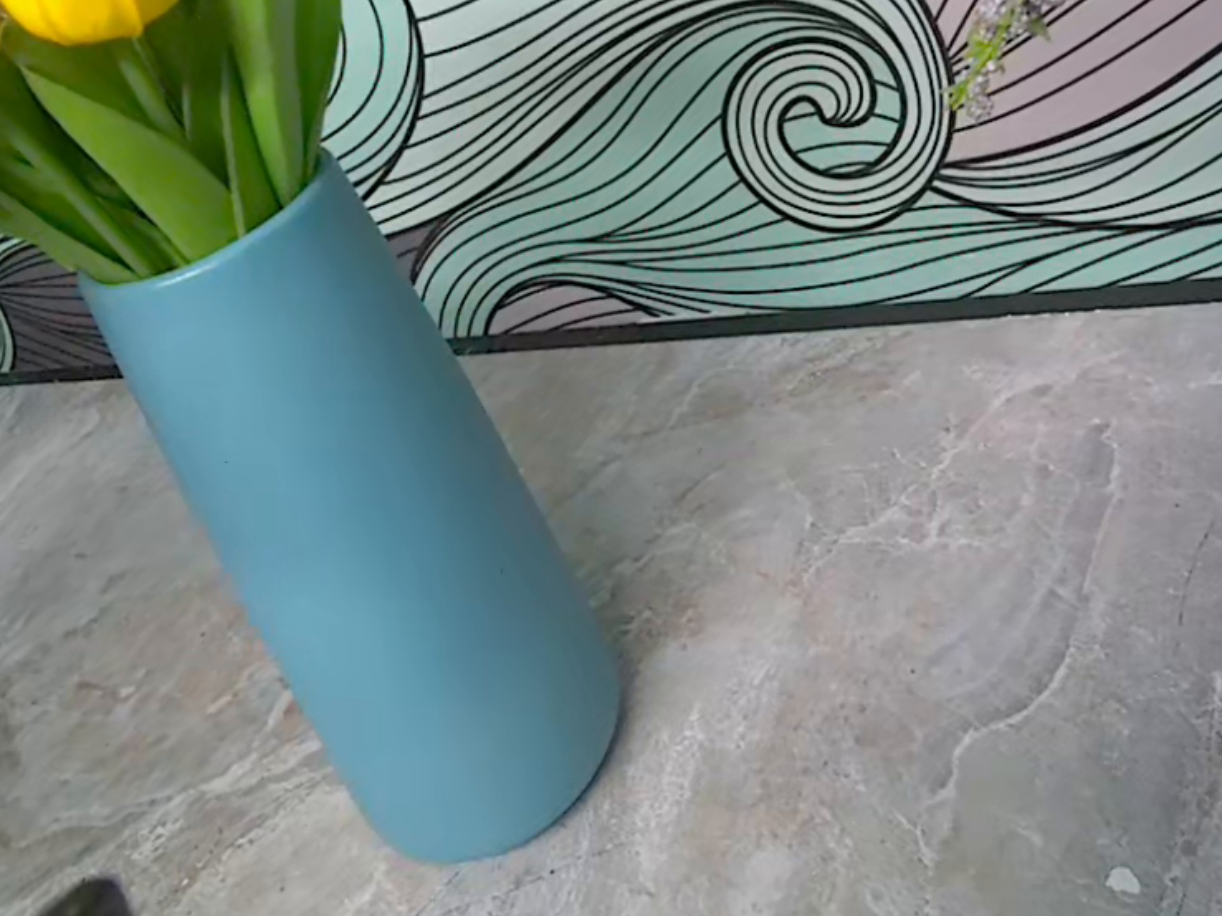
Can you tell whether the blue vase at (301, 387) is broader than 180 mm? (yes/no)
no
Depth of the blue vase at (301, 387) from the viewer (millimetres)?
272 mm
